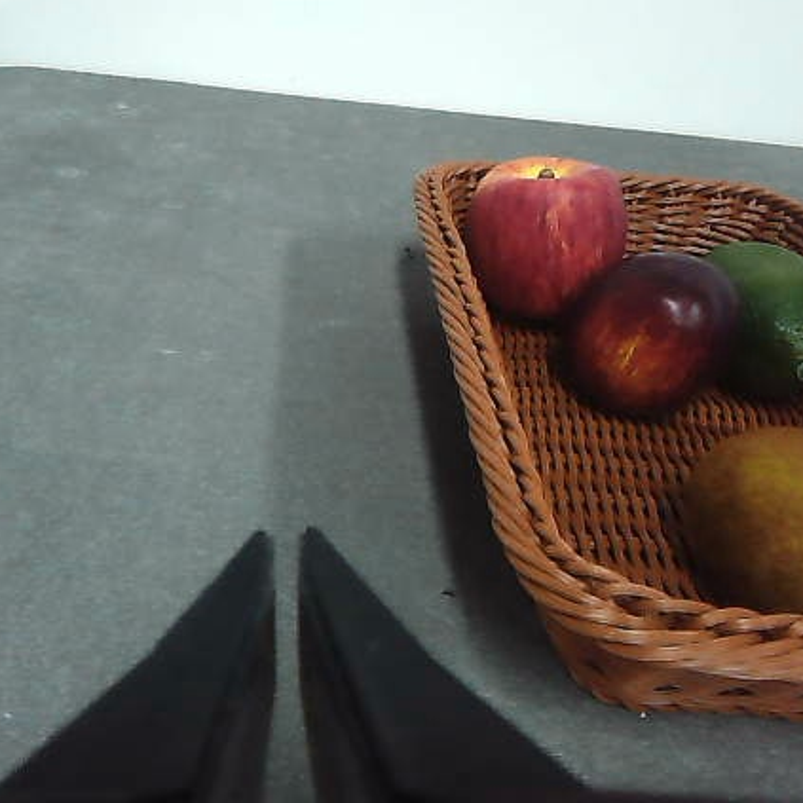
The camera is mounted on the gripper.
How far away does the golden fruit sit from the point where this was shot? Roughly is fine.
24 centimeters
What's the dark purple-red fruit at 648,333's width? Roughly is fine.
7 centimeters
